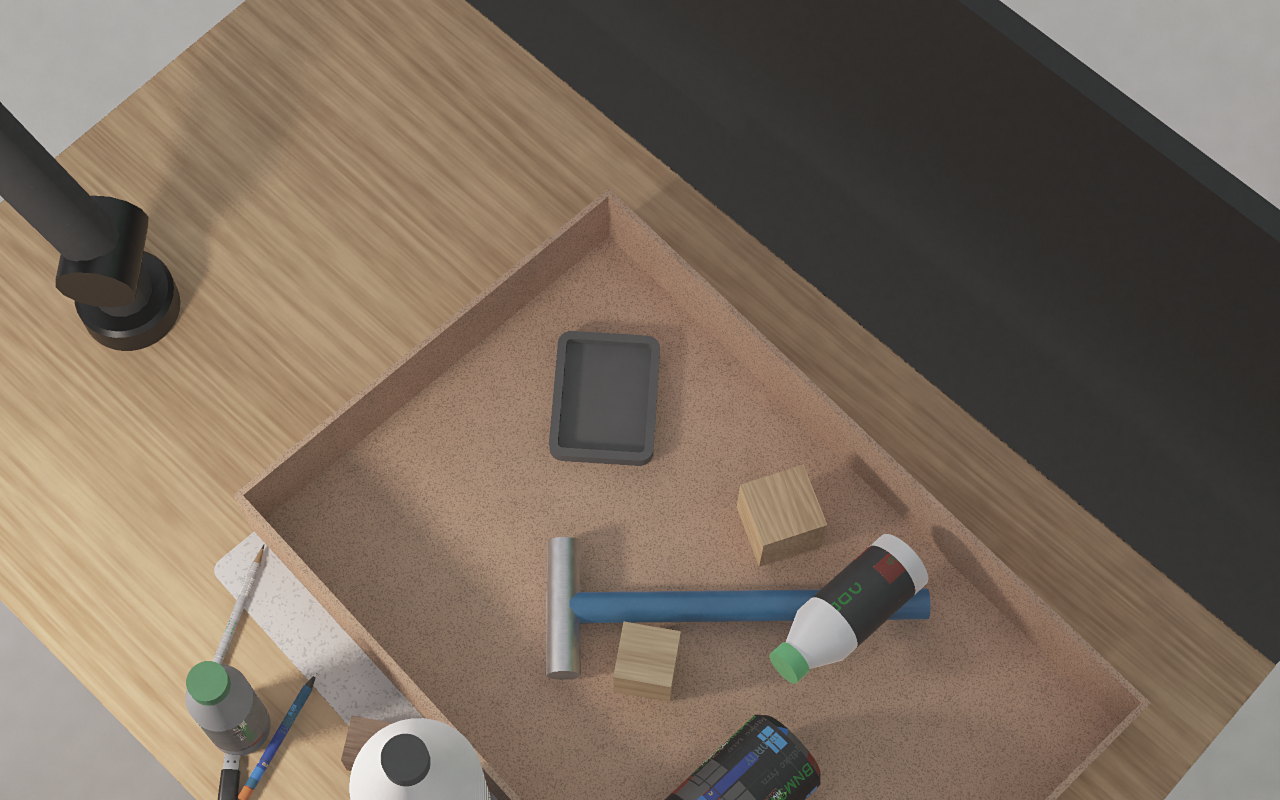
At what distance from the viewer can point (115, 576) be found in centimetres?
161.1

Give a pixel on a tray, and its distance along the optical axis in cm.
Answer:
(604, 398), 166.6 cm

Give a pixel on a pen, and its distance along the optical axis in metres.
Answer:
(277,740), 1.550 metres

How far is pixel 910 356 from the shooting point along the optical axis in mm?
1875

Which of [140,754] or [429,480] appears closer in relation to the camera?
[429,480]

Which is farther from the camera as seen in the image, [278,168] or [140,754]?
[140,754]

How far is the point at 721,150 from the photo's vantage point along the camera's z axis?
1.854 meters

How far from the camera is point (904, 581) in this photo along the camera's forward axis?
153.9 centimetres

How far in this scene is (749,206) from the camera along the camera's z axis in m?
1.898

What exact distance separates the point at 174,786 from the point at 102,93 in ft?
3.338

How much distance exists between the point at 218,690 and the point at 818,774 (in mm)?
447

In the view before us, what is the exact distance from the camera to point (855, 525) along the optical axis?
162.8 centimetres

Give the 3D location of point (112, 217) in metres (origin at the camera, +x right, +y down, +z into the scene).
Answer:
(-0.420, -0.145, 1.586)

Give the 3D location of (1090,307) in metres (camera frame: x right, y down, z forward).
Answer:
(0.354, -0.073, 1.566)

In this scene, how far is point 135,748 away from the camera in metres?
2.496

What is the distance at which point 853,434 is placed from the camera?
62.63 inches

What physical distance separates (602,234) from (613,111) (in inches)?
11.60

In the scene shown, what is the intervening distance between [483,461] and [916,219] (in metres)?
0.415

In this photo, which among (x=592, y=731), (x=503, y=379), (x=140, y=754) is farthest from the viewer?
(x=140, y=754)
